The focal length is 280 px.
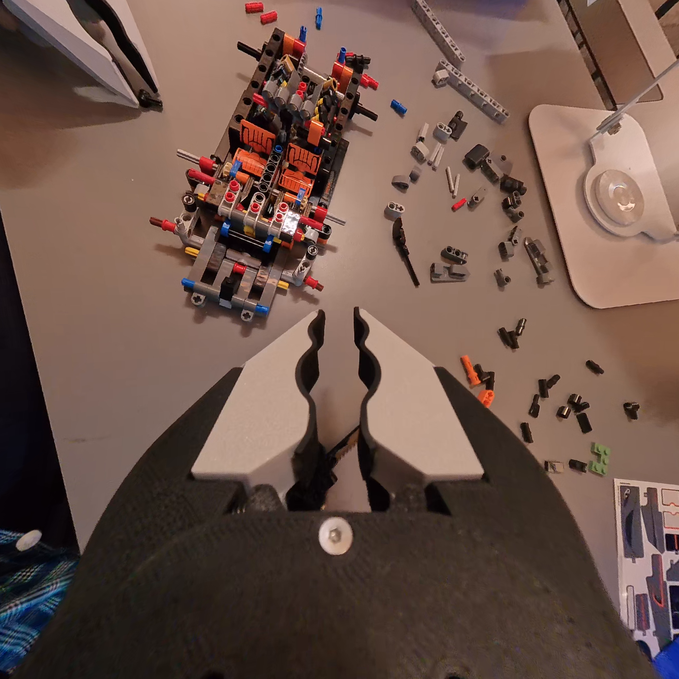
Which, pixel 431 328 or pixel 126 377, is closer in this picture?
pixel 126 377

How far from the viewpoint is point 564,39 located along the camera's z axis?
0.338m

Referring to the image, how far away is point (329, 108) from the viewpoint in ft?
0.698

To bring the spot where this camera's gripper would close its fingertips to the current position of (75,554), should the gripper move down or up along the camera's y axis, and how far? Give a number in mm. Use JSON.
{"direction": "down", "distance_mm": 150}

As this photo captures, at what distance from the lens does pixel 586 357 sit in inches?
10.48

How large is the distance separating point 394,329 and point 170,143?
0.219m

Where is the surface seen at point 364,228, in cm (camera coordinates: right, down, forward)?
(2.1, -9.2, 23.7)

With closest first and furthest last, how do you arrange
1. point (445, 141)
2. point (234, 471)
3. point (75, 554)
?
point (234, 471) < point (75, 554) < point (445, 141)

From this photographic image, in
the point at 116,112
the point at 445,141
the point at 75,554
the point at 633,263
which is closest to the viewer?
the point at 75,554

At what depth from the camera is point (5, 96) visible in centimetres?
19.1

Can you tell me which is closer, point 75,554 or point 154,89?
point 75,554

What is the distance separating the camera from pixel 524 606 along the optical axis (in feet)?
0.138

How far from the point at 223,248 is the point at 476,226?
222 millimetres

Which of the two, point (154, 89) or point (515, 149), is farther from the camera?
point (515, 149)

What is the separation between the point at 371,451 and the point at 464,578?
3.1cm

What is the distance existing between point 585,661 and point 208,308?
0.213 meters

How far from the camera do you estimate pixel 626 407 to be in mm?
263

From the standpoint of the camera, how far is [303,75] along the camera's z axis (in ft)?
0.680

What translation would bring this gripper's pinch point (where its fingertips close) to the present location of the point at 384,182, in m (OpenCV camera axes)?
(0.039, -0.123, 0.097)

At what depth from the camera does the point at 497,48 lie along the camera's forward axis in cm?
31.0

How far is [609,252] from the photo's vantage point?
0.291 m

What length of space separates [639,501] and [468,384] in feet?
0.627

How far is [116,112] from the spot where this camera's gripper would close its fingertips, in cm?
22.7

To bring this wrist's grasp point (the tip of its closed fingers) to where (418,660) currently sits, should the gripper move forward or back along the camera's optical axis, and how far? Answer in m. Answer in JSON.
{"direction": "back", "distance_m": 0.115}

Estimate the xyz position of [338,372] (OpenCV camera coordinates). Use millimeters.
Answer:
(-1, 25, 212)

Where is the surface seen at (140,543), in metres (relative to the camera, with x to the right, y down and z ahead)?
(-0.036, 0.037, 0.052)

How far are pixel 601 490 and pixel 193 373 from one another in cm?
34.3
